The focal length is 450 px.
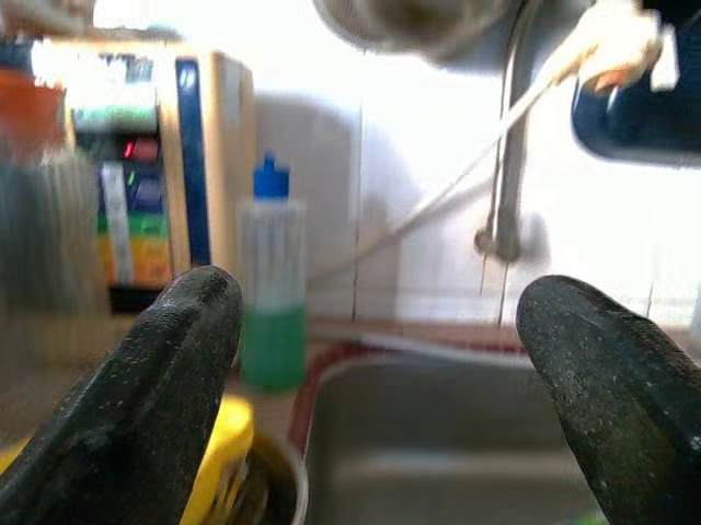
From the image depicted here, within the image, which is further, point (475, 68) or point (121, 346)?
point (475, 68)

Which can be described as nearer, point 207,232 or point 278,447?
point 278,447

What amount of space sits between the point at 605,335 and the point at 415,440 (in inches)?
18.45

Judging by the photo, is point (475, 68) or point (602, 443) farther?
point (475, 68)

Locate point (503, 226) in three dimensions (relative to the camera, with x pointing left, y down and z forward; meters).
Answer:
(-0.159, -0.038, 0.470)

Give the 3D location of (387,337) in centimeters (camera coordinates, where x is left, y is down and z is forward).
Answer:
(-3.6, 8.3, 48.7)

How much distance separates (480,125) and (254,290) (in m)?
0.32

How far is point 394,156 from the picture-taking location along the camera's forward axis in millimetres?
514

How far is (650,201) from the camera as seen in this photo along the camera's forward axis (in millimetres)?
530

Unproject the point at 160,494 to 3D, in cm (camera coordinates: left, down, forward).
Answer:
(2.8, 3.4, 6.3)

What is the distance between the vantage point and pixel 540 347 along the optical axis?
0.304 feet

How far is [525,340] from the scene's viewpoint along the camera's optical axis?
3.96 inches

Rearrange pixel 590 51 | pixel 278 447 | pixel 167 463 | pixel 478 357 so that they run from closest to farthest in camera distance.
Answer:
1. pixel 167 463
2. pixel 278 447
3. pixel 590 51
4. pixel 478 357

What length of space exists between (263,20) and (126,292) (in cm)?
32.4

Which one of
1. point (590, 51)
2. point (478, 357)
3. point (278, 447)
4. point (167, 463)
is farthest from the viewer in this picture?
point (478, 357)

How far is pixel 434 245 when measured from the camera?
0.54 m

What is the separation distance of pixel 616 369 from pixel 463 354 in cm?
42.7

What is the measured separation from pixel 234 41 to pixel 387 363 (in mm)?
392

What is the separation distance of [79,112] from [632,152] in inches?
21.54

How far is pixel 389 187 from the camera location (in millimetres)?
521

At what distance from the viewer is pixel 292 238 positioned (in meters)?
0.36

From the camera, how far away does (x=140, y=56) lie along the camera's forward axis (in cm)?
32.2

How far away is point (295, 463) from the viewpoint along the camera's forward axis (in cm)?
26.2
